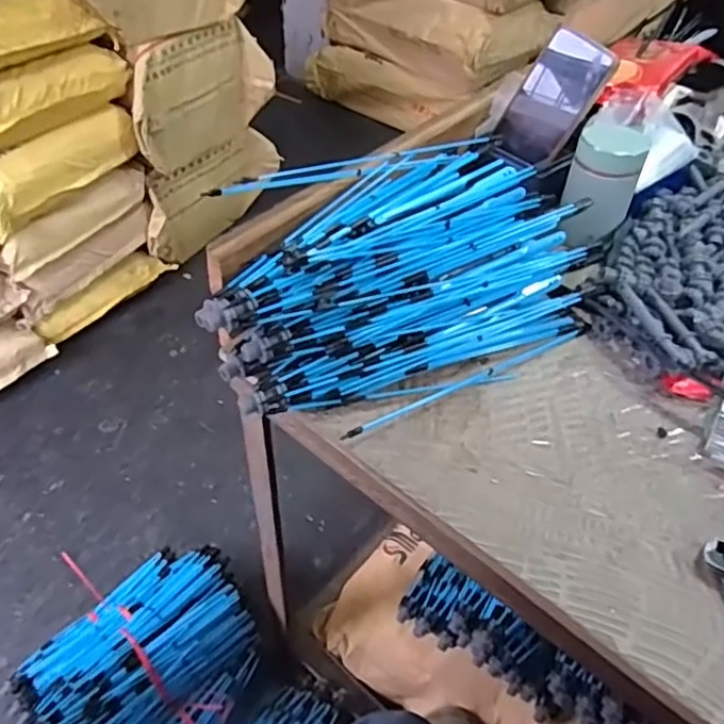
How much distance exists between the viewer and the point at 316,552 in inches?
48.78

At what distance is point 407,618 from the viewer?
0.95 m

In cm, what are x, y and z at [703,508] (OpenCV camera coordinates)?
(23.9, 10.1, 49.0)

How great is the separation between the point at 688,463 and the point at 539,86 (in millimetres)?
397

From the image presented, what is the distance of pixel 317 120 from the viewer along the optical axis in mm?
2406

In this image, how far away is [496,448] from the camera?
0.52m

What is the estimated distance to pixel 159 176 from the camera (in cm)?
152.0

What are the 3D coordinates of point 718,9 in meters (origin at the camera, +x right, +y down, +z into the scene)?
(0.485, -0.483, 0.889)

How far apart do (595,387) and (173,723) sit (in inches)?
27.30

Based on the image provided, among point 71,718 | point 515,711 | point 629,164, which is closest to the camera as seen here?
point 629,164

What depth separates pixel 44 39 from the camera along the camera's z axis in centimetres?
117.1

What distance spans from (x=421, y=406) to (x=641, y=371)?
19.5 centimetres

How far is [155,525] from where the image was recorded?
1.26 meters

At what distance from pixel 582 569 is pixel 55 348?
4.396 feet

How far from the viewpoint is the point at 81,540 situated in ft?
4.04

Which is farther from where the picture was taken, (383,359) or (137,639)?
(137,639)

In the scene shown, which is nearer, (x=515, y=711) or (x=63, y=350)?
(x=515, y=711)

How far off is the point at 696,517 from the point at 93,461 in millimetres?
1176

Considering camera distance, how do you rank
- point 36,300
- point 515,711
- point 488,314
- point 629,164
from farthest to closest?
point 36,300, point 515,711, point 629,164, point 488,314

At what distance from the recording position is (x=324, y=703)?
36.91 inches

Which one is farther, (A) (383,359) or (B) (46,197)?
(B) (46,197)

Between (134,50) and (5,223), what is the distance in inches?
17.64

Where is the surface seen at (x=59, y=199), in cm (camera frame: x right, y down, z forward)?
(-64.6, -34.6, 132.6)
